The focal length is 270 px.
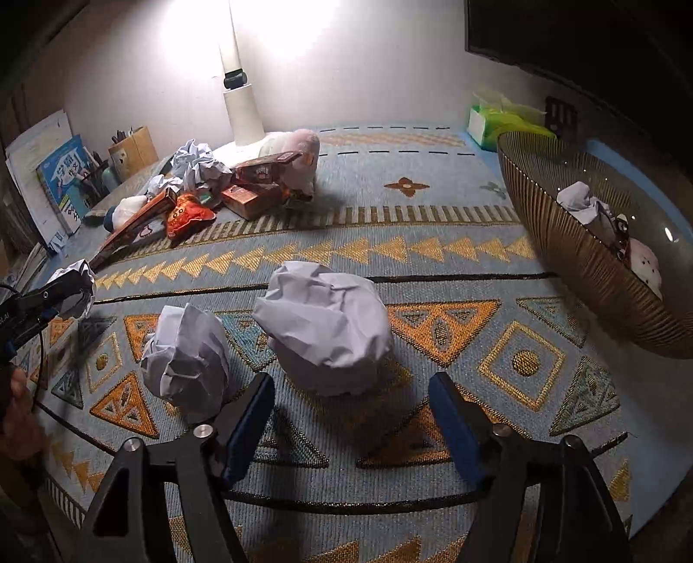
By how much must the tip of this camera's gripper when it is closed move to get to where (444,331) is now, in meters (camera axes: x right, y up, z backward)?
(0.052, 0.022, -0.014)

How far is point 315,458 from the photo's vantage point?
10.8 cm

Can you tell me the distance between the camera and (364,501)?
9.3 cm

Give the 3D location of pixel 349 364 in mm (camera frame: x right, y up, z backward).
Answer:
(0, -20, -91)

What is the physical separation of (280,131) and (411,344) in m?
0.450

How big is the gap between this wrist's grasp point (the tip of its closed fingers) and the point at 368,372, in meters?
0.033

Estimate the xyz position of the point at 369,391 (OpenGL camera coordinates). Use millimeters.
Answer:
(10, -42, -126)

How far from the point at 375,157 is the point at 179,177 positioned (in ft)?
0.826

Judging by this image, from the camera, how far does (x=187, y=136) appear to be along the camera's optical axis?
374 millimetres

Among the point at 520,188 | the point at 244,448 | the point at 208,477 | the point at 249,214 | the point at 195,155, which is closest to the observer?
the point at 208,477

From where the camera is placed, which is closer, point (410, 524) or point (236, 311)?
point (410, 524)

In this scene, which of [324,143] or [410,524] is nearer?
[410,524]

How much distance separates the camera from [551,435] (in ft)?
0.318

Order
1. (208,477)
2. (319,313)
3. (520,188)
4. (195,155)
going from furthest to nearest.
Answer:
(195,155) → (520,188) → (319,313) → (208,477)

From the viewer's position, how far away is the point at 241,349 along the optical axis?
146mm

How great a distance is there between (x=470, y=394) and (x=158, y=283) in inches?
9.74

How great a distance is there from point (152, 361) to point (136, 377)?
7.4 centimetres

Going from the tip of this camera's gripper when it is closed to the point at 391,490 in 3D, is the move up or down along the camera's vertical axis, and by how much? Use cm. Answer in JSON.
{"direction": "down", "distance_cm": 4.4}

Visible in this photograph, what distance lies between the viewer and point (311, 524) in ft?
0.287

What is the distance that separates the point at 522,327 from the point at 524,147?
191 mm

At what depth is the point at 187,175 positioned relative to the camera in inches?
8.47

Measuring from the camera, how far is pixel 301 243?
7.85 inches

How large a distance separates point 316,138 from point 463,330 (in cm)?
18.6

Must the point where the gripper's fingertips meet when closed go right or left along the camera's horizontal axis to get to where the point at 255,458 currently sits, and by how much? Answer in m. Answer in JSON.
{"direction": "left", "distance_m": 0.046}

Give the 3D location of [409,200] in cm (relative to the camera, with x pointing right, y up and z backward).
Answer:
(5.4, 9.7, -22.6)

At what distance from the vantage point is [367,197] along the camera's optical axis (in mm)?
233

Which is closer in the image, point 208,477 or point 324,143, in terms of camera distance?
point 208,477
